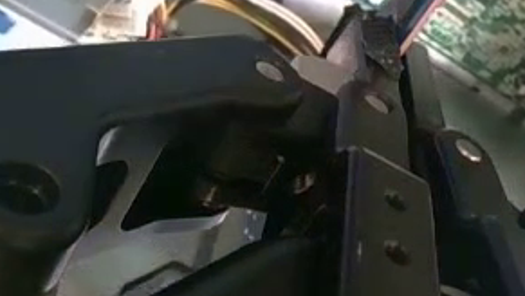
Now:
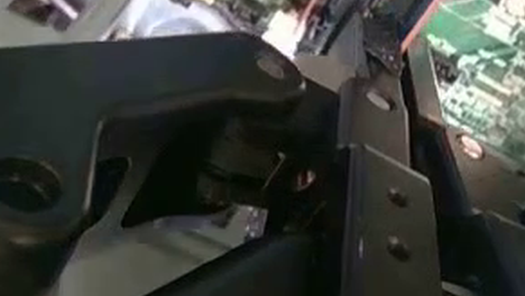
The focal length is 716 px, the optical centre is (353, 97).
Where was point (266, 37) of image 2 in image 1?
out of view
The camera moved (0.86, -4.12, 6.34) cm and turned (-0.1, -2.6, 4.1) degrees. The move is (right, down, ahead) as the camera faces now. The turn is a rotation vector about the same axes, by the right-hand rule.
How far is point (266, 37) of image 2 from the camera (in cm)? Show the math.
In image 1: out of view, so can't triangulate
Depth by eye ≈ 25.2 cm
